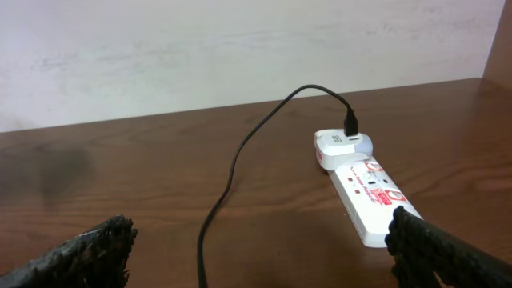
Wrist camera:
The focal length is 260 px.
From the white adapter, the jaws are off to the left as seen in the photo.
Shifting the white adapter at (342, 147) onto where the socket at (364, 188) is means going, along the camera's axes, 1.8 cm right, 4.8 cm down and 2.2 cm back.
